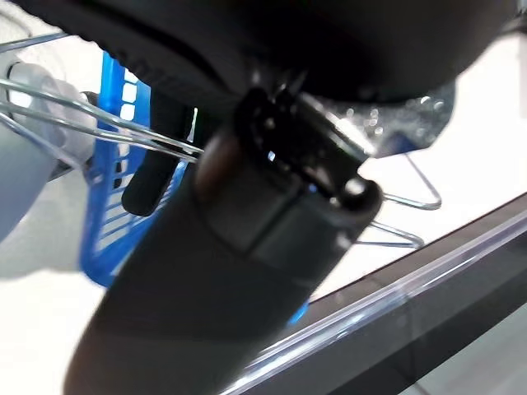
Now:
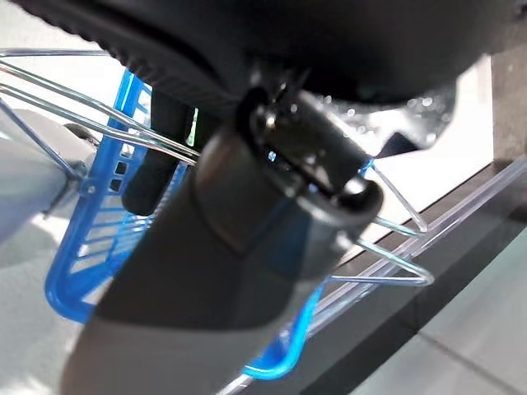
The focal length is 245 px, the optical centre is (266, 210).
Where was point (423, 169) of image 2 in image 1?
[439, 191]
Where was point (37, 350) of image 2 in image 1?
out of view
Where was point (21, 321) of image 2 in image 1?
out of view
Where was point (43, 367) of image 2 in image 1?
out of view
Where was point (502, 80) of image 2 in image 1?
out of view
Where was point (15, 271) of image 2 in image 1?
out of view
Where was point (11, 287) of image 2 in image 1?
out of view
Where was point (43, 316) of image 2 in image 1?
out of view
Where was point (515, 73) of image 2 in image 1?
out of view
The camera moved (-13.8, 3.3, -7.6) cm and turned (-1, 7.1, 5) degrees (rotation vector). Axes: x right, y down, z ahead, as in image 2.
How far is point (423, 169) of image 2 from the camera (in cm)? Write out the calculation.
Same point in image 1: (439, 191)
Lens distortion: small
Without the rotation = (439, 191) rotated by (1, -7.1, -5) degrees = (395, 176)
Shift in x = 395 - 423 = -28 px
Pixels from centre = 395 - 266 = 129 px
Depth = (focal length × move right - pixels from centre × move ahead) / shift = (245 × (-13.8) - 129 × (-7.6)) / (-28) = (-3381 - (-980.4)) / (-28) = -2400.6 / (-28) = 85.7 cm
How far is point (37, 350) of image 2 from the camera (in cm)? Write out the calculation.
Same point in image 1: out of view, so can't triangulate
Estimated depth ≈ 45.8 cm
